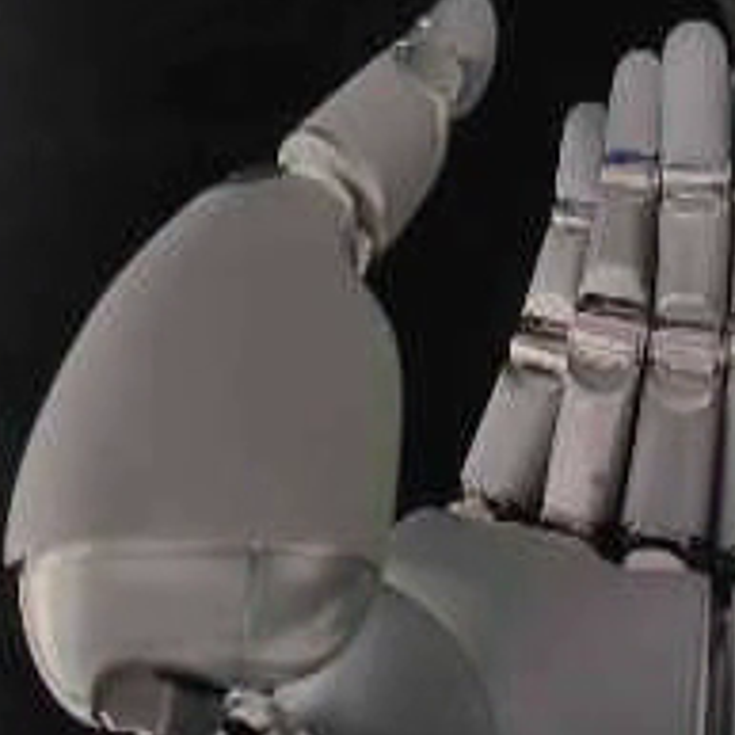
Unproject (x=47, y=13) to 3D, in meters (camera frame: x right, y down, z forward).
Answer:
(-0.633, -0.496, 0.798)

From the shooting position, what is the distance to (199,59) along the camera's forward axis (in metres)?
0.678

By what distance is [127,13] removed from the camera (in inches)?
28.72

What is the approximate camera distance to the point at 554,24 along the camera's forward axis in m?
0.511

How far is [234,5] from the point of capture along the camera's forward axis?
0.666 m

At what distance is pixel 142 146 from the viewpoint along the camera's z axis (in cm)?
69.8

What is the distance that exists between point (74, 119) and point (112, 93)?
0.087 m

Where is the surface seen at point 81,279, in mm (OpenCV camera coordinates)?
(-428, -86, 720)

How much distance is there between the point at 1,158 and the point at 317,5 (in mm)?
649

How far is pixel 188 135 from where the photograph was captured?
0.674 metres

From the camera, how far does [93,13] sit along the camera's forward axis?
75.6 centimetres

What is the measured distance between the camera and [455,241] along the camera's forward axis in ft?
1.760

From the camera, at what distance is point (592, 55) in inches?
19.25

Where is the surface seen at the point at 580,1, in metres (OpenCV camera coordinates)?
(0.245, -0.333, 0.502)
